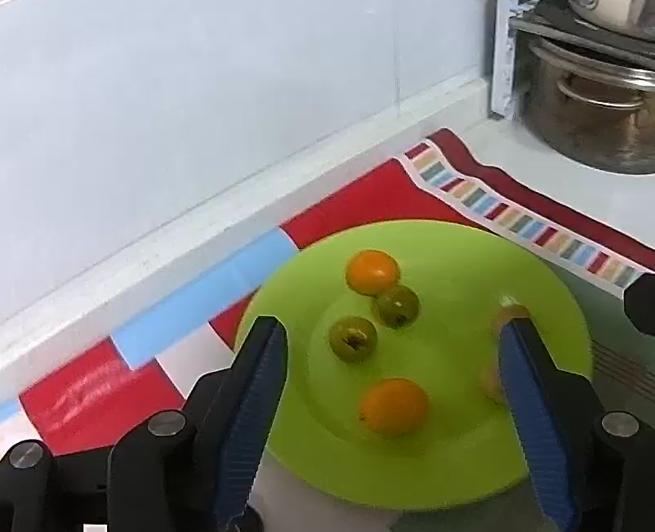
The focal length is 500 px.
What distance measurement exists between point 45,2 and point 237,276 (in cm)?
23.0

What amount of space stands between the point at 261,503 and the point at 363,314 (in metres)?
0.14

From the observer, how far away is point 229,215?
1.212ft

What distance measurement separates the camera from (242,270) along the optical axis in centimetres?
37.1

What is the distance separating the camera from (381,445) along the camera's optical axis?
26.7 cm

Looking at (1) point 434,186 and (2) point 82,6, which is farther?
(1) point 434,186

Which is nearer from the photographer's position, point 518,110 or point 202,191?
point 202,191

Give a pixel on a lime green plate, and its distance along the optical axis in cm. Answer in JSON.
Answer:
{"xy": [463, 292], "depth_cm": 33.9}

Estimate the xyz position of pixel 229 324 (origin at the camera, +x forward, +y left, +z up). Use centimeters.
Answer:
(35.2, 7.0, -4.2)

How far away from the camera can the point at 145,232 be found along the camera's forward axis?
1.116 feet

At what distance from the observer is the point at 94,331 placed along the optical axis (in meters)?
0.33

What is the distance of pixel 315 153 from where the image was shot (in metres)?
0.41

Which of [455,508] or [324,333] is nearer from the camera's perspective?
[455,508]

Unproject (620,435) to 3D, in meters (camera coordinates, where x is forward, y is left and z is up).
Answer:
(0.069, -0.046, -0.030)

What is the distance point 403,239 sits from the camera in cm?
37.1

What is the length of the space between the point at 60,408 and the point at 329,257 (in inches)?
8.82

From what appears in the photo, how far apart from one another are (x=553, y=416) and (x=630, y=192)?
16.17 inches

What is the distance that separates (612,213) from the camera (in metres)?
0.39

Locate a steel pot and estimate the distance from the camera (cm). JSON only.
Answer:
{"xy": [609, 110], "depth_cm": 38.0}
